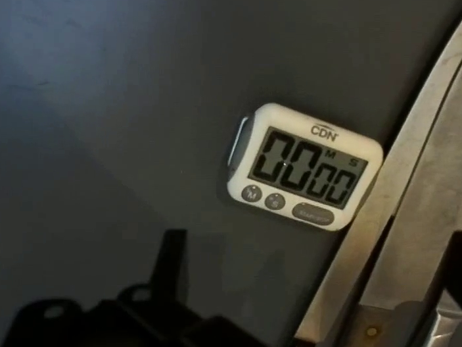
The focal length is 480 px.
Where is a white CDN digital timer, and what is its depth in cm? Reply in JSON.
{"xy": [303, 168], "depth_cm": 28.0}
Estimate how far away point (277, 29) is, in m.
0.272
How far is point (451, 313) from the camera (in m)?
0.341
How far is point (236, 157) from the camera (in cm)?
28.0
